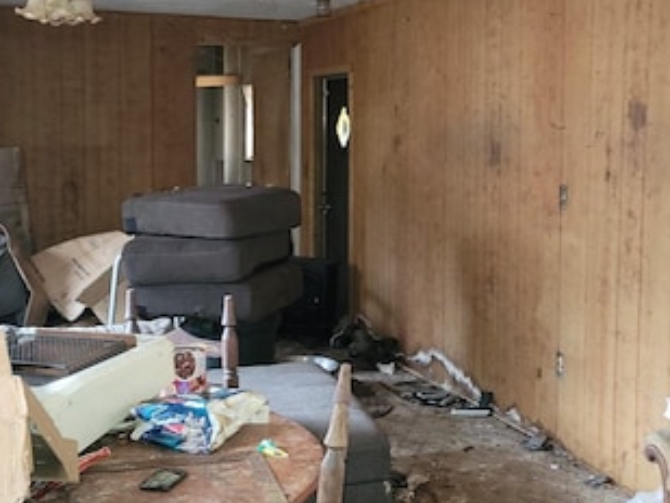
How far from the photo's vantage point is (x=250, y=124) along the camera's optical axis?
8904mm

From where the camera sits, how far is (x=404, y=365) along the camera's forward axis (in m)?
6.08

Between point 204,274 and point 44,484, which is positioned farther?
point 204,274

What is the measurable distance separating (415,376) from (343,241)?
1788mm

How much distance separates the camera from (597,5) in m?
4.07

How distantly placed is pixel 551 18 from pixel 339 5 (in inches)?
104

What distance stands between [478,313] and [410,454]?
1066mm

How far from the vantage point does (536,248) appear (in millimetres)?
4619

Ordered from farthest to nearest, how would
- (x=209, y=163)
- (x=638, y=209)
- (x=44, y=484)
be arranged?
(x=209, y=163)
(x=638, y=209)
(x=44, y=484)

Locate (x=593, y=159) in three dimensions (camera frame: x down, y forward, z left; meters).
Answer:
(-0.40, 4.13, -1.12)

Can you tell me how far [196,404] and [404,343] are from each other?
3967 mm

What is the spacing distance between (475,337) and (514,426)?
637mm

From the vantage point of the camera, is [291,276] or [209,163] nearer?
[291,276]

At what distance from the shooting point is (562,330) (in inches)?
174

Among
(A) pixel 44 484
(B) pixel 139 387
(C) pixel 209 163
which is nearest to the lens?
(A) pixel 44 484

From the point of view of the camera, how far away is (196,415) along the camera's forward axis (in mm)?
2282

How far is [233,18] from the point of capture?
25.0ft

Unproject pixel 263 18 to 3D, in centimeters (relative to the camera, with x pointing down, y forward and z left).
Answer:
(-185, 760, 56)

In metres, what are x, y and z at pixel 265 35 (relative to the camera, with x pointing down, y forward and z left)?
(-1.73, 7.71, 0.56)

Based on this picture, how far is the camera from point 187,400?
93.6 inches

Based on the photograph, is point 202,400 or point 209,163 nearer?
point 202,400

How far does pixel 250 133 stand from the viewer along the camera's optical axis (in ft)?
29.4

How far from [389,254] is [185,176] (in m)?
2.08
